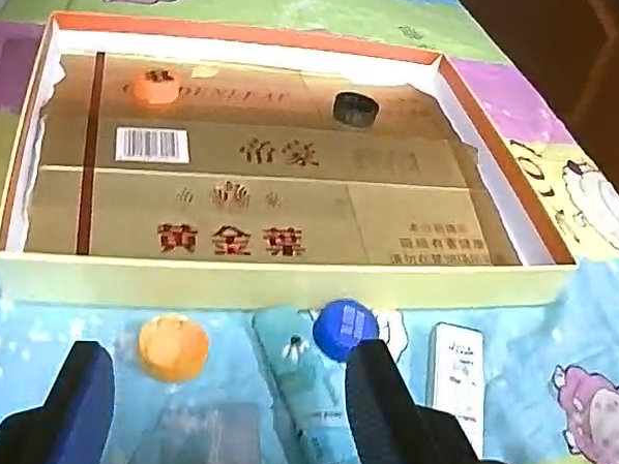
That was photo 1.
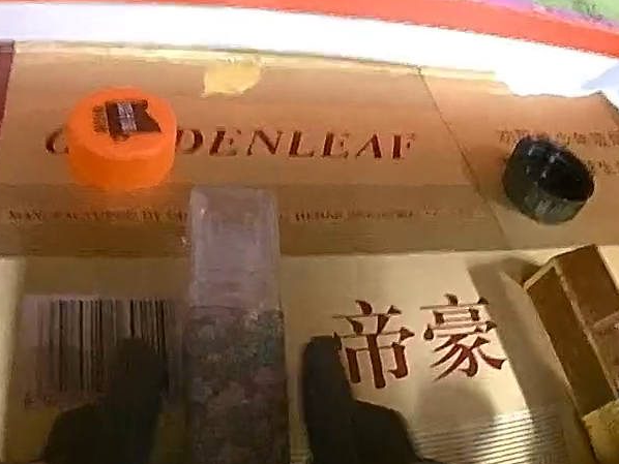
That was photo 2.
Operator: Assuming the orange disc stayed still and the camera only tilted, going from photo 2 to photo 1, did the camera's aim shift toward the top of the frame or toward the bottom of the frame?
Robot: toward the top of the frame
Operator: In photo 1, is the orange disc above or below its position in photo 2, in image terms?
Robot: below
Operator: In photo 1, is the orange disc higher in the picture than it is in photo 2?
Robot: no
